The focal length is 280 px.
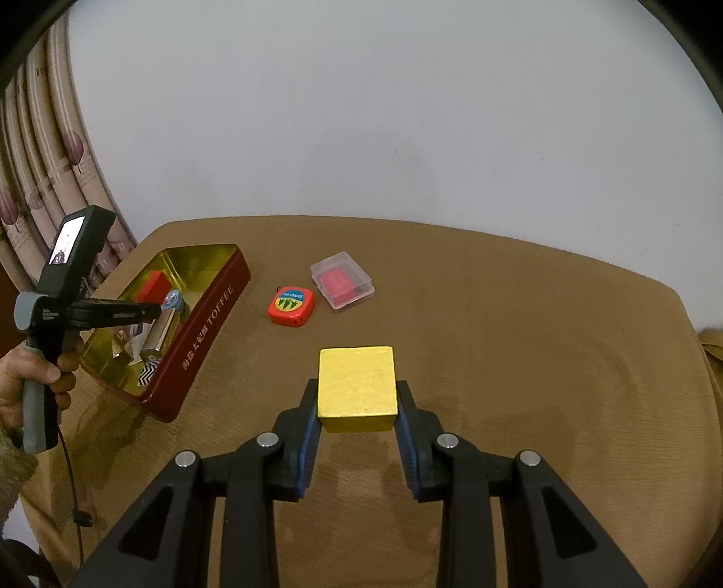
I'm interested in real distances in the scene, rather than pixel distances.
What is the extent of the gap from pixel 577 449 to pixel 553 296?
182mm

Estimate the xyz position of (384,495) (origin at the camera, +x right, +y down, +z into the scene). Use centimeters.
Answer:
(1.6, 13.1, 15.8)

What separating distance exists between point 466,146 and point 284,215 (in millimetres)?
332

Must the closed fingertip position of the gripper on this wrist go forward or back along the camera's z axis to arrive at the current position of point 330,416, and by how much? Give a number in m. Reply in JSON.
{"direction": "back", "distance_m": 0.033}

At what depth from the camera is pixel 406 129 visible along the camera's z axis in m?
0.32

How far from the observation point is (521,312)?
262 millimetres

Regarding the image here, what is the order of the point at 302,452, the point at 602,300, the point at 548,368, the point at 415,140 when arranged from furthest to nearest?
1. the point at 415,140
2. the point at 602,300
3. the point at 548,368
4. the point at 302,452

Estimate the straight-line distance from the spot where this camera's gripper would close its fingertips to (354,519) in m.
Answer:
0.11

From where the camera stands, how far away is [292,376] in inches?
9.34

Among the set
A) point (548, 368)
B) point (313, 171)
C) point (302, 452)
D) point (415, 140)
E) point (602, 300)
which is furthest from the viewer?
point (313, 171)

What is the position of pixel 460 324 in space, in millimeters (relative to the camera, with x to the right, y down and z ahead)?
(96, 20, 261)

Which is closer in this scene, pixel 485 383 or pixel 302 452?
pixel 302 452

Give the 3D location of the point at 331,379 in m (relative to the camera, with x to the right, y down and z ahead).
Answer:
(-0.012, 0.029, 0.105)

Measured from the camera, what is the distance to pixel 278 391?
22.7 cm

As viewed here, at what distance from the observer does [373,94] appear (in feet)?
0.98

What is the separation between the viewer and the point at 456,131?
30.5 cm

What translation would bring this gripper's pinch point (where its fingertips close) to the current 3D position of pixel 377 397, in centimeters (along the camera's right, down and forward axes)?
(0.5, -0.2, -2.9)

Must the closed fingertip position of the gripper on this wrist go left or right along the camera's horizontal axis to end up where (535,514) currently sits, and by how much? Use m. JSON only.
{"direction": "right", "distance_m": 0.041}

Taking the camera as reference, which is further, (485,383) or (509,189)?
(509,189)

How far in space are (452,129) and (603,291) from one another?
0.967 feet

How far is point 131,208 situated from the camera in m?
0.60

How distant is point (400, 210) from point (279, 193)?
21.3 centimetres

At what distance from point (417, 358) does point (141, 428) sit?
28.7 centimetres

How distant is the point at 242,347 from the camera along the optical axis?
0.874ft

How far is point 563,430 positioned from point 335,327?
0.23 m

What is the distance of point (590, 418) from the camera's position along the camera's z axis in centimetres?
16.6

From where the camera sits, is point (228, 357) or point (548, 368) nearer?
point (548, 368)
